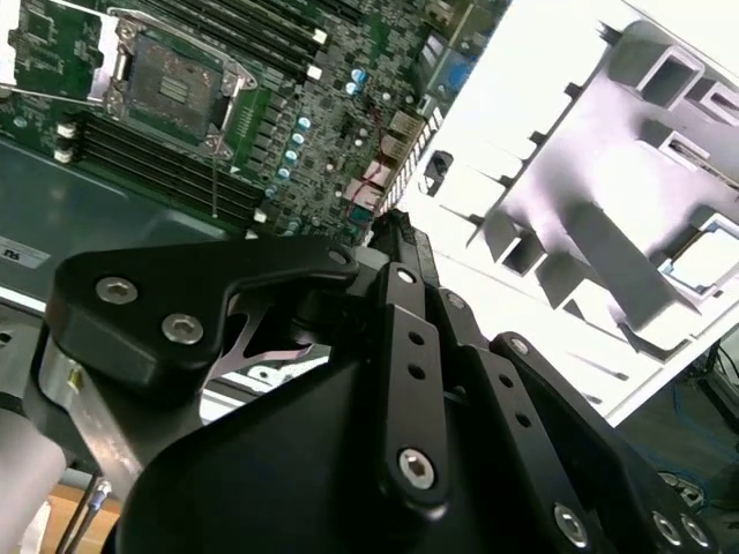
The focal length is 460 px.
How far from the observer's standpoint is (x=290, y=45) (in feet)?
0.985

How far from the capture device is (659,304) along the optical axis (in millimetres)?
255

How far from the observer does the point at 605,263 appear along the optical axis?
0.321 m

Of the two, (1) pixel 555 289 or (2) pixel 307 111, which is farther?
(1) pixel 555 289

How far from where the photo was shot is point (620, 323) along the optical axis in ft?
1.404

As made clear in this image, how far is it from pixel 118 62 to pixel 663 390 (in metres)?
1.858

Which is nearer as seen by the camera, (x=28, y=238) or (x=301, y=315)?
(x=301, y=315)

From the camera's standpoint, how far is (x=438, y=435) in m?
0.073

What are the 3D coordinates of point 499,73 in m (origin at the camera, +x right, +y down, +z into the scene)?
(0.049, -0.074, 0.168)

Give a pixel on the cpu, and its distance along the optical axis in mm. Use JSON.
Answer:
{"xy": [704, 260], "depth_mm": 372}

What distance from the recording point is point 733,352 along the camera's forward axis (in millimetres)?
1329

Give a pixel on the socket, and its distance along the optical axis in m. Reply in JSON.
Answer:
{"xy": [174, 81], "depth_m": 0.314}

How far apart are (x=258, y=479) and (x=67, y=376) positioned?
1.58 inches

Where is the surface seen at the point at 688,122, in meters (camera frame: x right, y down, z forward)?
(0.234, -0.110, 0.330)

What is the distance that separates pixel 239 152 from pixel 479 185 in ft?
0.620

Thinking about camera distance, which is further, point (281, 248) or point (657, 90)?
point (657, 90)

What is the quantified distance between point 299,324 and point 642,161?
34.2cm

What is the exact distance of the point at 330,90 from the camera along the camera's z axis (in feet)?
1.037

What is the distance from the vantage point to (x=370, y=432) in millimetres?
71
